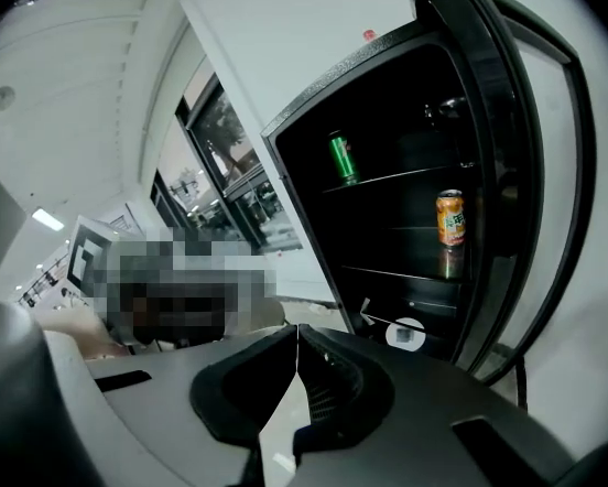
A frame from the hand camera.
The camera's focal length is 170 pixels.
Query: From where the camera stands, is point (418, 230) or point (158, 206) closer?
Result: Point (418, 230).
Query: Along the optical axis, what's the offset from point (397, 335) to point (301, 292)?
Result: ~68 centimetres.
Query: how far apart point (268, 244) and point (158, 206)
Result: ~288 centimetres.
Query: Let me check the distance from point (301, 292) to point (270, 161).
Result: ~92 centimetres.
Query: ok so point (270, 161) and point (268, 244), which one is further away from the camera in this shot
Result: Point (268, 244).
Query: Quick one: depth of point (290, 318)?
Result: ~126 centimetres.
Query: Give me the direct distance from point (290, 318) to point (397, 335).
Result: ~89 centimetres.
